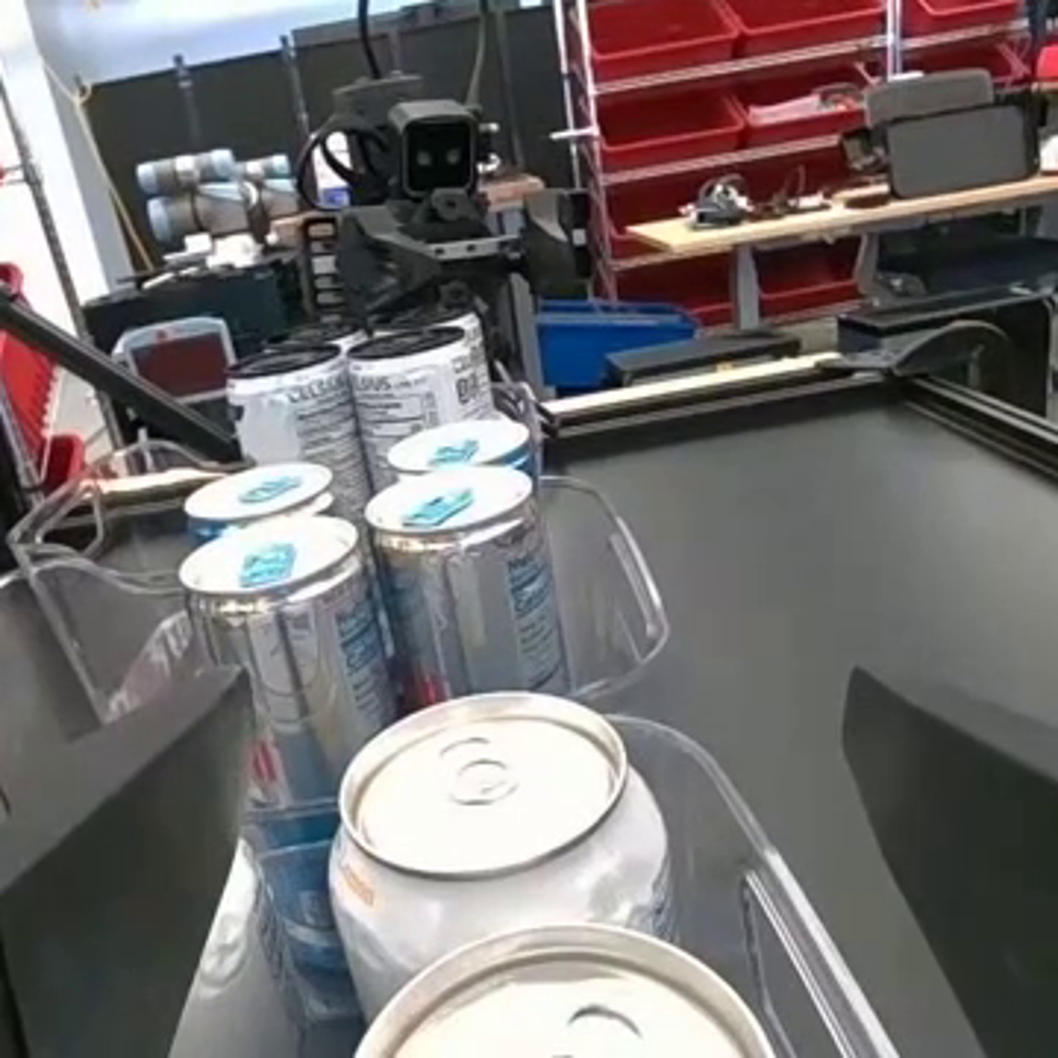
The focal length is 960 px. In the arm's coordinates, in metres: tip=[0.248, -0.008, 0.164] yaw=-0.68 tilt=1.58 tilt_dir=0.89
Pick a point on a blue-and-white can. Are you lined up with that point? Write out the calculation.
Blue-and-white can: pixel (462, 548)
Where the gripper would land if lowered vertically: (608, 1034)
Gap right in the image ~ -0.016 m
Gap up in the image ~ 0.160 m
Image right, in the arm's axes = (cos(yaw), sin(yaw)) = (cos(-0.68), sin(-0.68)) = (0.778, -0.629)
Image up, in the arm's axes = (-sin(yaw), cos(yaw)) = (0.629, 0.778)
Move = gap right * image right + gap up * image up = -0.016 * (0.778, -0.629) + 0.160 * (0.629, 0.778) = (0.088, 0.135) m
New position = tip + move = (0.248, -0.008) + (0.088, 0.135) = (0.336, 0.127) m
Distance to move = sqrt(0.088**2 + 0.135**2) = 0.161 m
Lined up (within 0.02 m)? 0.161 >= 0.02, so no
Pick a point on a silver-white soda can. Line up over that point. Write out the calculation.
Silver-white soda can: pixel (553, 988)
Where the gripper would land if lowered vertically: (608, 1034)
Gap right in the image ~ -0.006 m
Gap up in the image ~ 0.008 m
Image right, in the arm's axes = (cos(yaw), sin(yaw)) = (cos(-0.68), sin(-0.68)) = (0.778, -0.629)
Image up, in the arm's axes = (-sin(yaw), cos(yaw)) = (0.629, 0.778)
Move = gap right * image right + gap up * image up = -0.006 * (0.778, -0.629) + 0.008 * (0.629, 0.778) = (0.000, 0.010) m
New position = tip + move = (0.248, -0.008) + (0.000, 0.010) = (0.248, 0.002) m
Distance to move = sqrt(0.000**2 + 0.010**2) = 0.010 m
Lined up before moving (within 0.02 m)? 0.010 < 0.02, so yes
